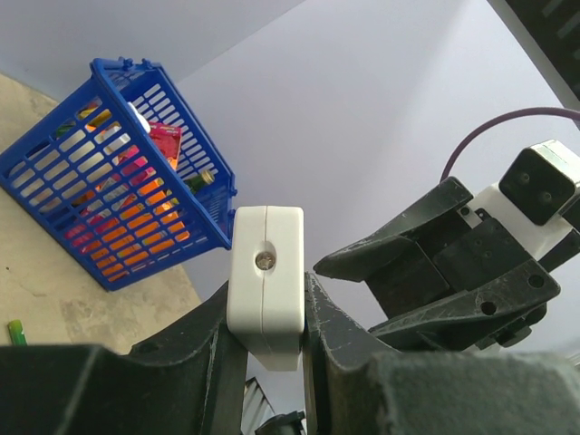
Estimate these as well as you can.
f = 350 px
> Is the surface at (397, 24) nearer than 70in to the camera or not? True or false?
true
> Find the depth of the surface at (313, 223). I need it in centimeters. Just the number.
82.9
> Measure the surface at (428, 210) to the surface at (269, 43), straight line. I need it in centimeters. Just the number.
78.1
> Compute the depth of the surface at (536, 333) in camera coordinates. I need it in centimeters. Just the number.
76.8
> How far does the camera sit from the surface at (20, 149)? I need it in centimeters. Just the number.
42.8
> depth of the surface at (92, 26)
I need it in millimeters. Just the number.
629
